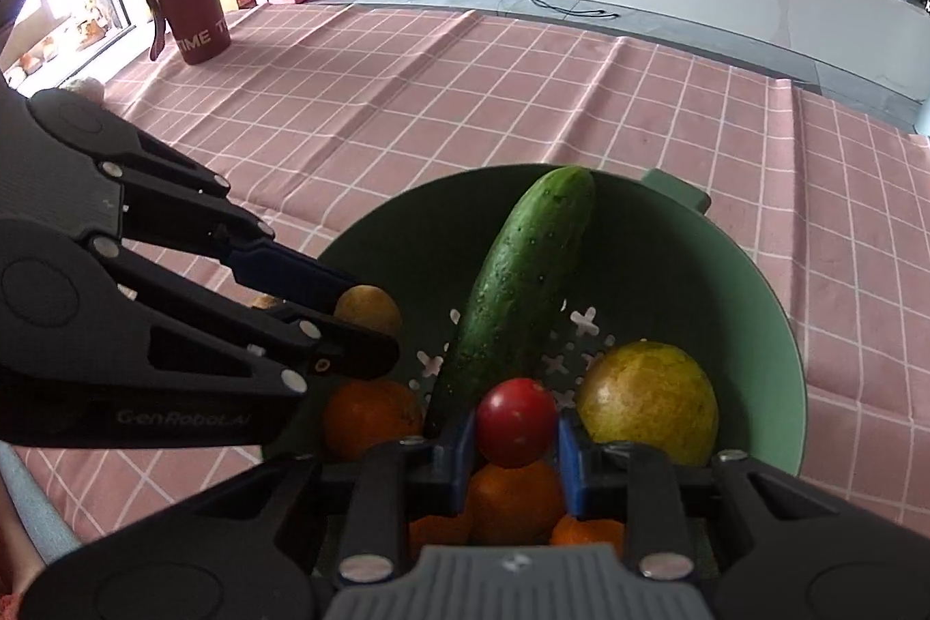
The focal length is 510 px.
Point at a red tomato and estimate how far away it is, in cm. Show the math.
Position in the image: (516, 420)
Opposite edges: (516, 378), (516, 468)
Apparent span = 468 - 378 = 90 px
Real span ≈ 2.5 cm
Depth = focal length × real span / apparent span = 510 × 2.5 / 90 = 14.2 cm
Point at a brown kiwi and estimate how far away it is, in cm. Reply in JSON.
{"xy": [369, 311], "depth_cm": 17.6}
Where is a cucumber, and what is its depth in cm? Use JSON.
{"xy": [526, 277], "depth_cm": 19.9}
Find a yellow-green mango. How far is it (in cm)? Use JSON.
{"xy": [649, 403], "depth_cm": 17.7}
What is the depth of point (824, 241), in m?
0.305
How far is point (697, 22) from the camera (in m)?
1.392
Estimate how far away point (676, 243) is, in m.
0.216
